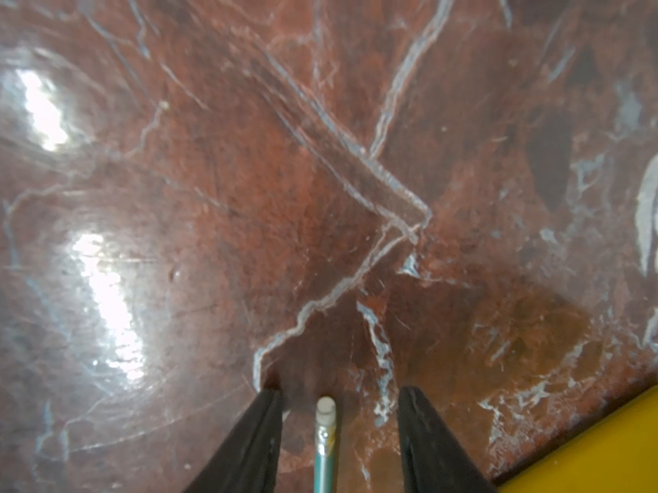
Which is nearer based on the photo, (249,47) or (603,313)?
(249,47)

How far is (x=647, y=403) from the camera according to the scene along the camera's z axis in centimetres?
11.9

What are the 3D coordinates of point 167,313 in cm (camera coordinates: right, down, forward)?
(-4.6, 1.8, 8.1)

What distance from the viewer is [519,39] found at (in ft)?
0.223

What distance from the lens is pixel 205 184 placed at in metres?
0.071

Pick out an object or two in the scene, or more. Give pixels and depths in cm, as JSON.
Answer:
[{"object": "yellow tier", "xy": [630, 434], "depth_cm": 11.4}]

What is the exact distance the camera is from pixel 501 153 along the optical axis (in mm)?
78

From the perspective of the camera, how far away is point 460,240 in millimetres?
86

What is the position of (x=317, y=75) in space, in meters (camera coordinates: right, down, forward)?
(-0.003, -0.038, 0.065)

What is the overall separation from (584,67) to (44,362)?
0.555 ft

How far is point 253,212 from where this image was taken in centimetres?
7.5

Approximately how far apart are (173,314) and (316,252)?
0.044m

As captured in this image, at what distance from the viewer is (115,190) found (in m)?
0.069

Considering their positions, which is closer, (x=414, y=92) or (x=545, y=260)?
(x=414, y=92)

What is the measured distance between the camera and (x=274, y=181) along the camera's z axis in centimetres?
7.3

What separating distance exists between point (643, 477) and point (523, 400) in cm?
4.6

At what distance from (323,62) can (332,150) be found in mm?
19

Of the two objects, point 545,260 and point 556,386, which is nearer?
point 545,260
